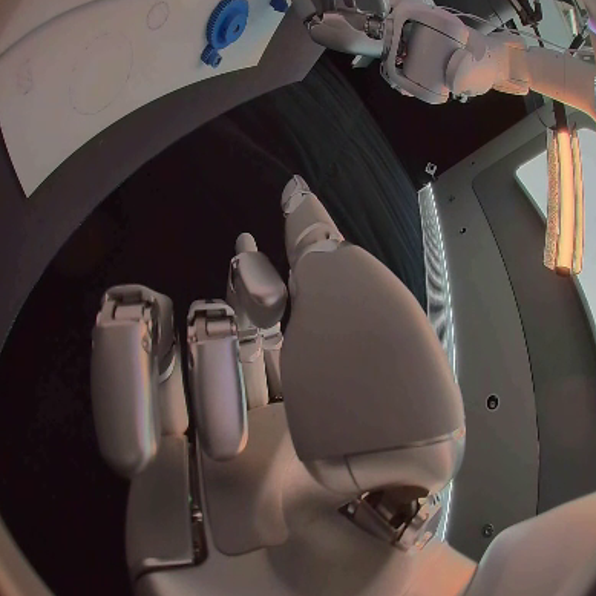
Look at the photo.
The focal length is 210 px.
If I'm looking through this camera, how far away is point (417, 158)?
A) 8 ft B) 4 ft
A

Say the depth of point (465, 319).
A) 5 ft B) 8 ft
A

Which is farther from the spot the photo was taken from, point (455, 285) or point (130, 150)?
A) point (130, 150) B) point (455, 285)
B

